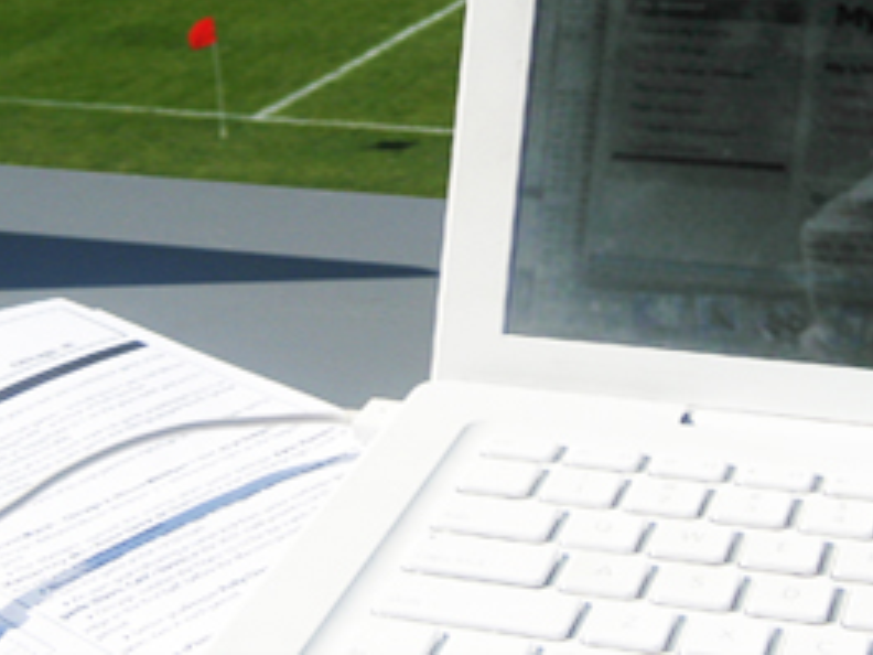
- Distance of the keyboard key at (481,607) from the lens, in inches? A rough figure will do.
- 16 in.
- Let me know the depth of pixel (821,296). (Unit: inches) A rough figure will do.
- 16 in.
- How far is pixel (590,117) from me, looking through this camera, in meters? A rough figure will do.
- 0.41 m.
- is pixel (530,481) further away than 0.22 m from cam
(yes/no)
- Yes.
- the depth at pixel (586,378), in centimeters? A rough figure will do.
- 41 cm.
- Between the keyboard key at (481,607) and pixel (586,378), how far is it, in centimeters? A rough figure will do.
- 5 cm.
